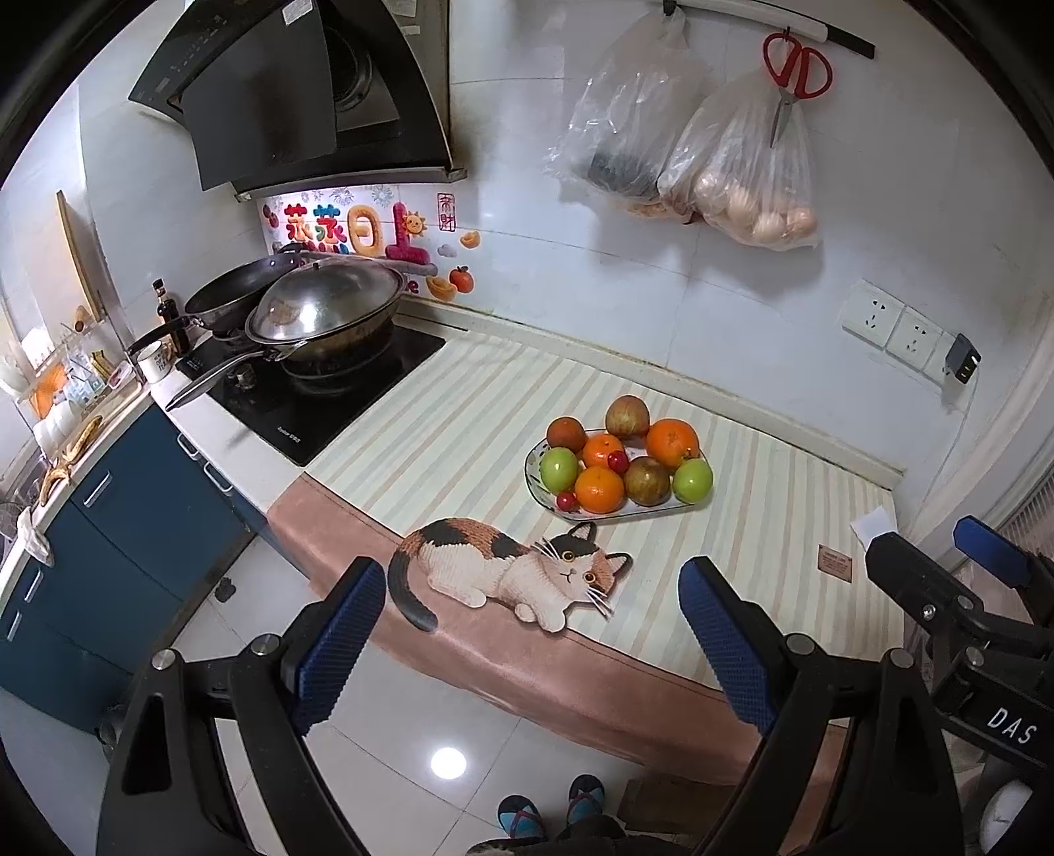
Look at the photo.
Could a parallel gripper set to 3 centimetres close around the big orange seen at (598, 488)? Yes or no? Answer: No
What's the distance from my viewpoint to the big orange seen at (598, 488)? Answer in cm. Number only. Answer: 50.7
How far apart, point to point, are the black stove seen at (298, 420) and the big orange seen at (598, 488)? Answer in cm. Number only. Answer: 53.5
